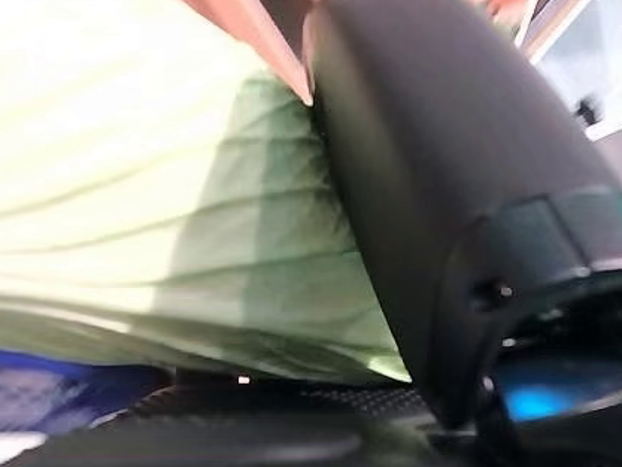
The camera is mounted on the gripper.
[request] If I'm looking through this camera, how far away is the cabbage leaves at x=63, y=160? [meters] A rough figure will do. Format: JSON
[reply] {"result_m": 0.10}
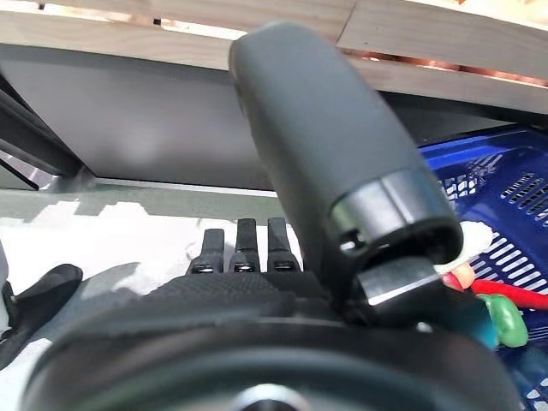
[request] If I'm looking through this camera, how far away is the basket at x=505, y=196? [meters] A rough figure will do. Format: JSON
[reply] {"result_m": 0.45}
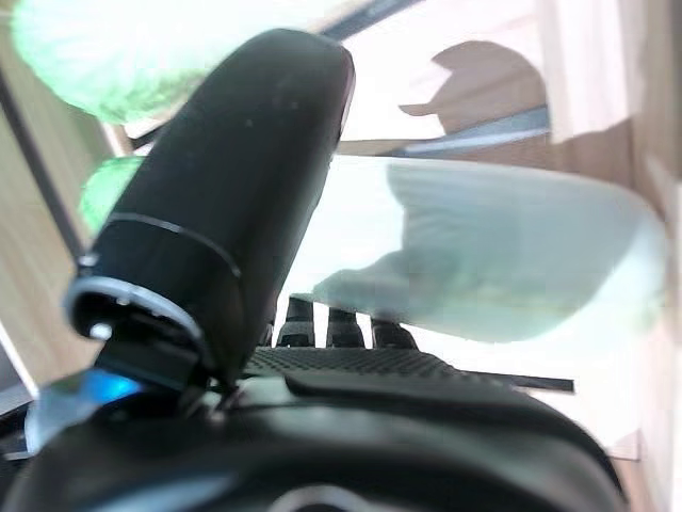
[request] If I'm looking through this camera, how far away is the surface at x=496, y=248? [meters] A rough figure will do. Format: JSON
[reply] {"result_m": 0.10}
